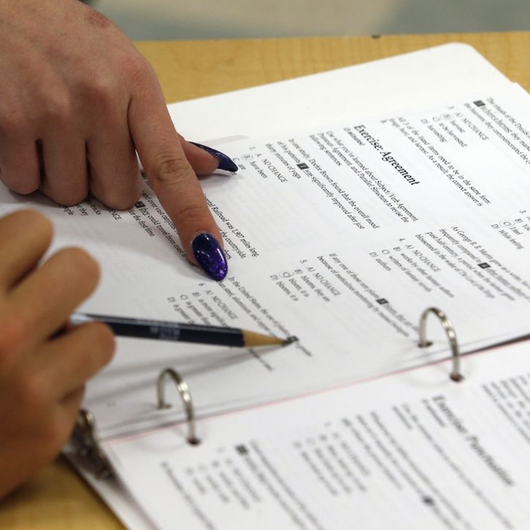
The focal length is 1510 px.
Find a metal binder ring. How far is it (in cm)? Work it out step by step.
Location: (448, 336)
Edges: (425, 309), (462, 379)
Size in pixels = sqrt((462 - 425)**2 + (379 - 309)**2) = 79 px
True size ~ 3.0 cm
Depth = focal length * true size / size in pixels = 1510 * 3.0 / 79 = 57.3 cm
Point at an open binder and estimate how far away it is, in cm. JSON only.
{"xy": [189, 413], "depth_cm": 53.4}
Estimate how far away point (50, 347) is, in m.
0.527
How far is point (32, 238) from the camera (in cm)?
53.1
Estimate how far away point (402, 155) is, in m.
0.702
